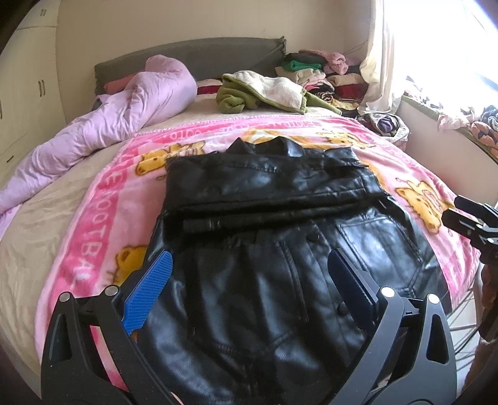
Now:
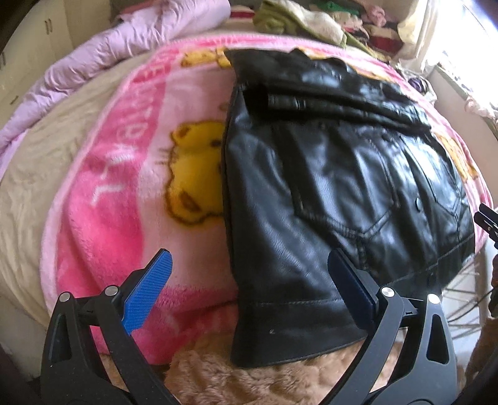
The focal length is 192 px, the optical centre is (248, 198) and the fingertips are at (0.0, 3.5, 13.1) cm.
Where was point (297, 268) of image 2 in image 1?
[178, 378]
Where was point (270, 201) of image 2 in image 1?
[167, 329]
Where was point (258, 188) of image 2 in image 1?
[158, 319]
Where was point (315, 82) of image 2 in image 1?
[237, 191]
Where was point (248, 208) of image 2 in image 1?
[149, 334]
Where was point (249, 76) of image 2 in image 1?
[172, 199]
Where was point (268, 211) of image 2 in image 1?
[163, 337]
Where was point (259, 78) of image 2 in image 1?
[177, 203]
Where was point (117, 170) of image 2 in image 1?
[80, 285]
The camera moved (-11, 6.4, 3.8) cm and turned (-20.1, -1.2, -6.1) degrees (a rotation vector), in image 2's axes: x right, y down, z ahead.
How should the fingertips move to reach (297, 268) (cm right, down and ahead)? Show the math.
Match in image 1: (178, 378)
Lens distortion: too large to triangulate
Depth by eye ≈ 12.4 cm
Right of the camera ≈ 3.4 cm
Down from the camera ≈ 4.9 cm
From the fingertips = (right, down, depth) - fingertips = (3.4, 4.9, 12.4) - (0.0, 3.5, 13.1) = (3.4, 1.4, -0.7) cm
Is that point where the fingertips would close? maybe
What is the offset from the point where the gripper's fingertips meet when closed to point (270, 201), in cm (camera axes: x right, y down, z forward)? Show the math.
Match in image 1: (167, 329)
Lens distortion: too large to triangulate
Depth by eye ≈ 15.2 cm
Right of the camera = (x - centre x) * depth / focal length = (270 - 248) * 15.2 / 192 = 1.7 cm
Down from the camera = (y - centre y) * depth / focal length = (201 - 198) * 15.2 / 192 = 0.2 cm
From the fingertips = (right, down, depth) - fingertips = (1.7, 0.2, 15.2) - (0.0, 3.5, 13.1) = (1.7, -3.3, 2.1) cm
Is that point where the fingertips would close? no
